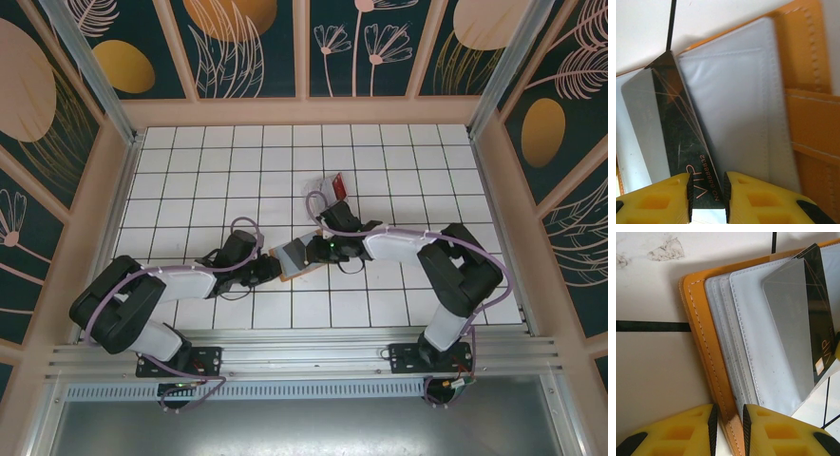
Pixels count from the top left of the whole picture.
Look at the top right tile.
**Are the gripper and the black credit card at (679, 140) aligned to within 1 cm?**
nope

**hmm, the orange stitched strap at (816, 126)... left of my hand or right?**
right

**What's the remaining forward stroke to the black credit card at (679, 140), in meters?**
approximately 0.015 m

